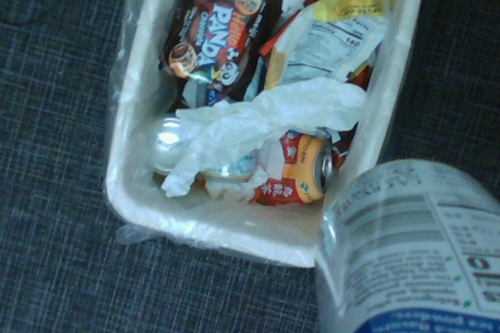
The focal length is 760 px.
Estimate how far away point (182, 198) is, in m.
0.67
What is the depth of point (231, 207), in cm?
69.9
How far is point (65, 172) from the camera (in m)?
0.98
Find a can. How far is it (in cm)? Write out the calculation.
Pixel: (298, 165)
Opposite edges: (289, 202), (302, 133)
Size in pixels = sqrt((302 - 289)**2 + (202 - 133)**2) = 70 px
Physical size ~ 6.7 cm
Distance from the camera = focal length * physical size / size in pixels = 760 * 6.7 / 70 = 72.7 cm
